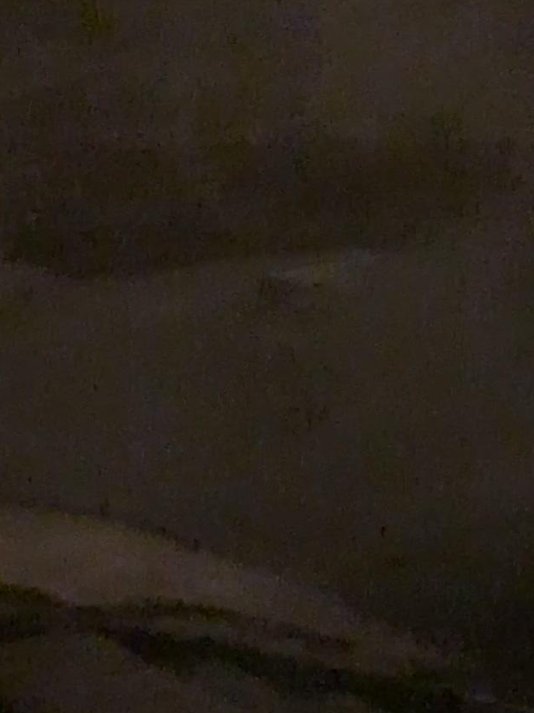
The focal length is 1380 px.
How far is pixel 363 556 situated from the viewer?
12.3 ft

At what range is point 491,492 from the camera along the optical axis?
3.77 metres

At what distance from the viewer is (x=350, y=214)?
11.3 feet

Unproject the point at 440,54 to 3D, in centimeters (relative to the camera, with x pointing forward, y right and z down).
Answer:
(336, 42, -74)

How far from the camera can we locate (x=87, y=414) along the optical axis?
3.49 metres

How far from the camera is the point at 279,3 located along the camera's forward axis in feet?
10.7

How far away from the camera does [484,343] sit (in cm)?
364

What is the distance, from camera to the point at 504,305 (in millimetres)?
3611

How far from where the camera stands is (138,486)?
3.57 meters

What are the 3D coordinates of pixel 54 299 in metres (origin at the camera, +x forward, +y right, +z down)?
(3.39, -0.51, -0.14)

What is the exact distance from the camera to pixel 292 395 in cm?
358
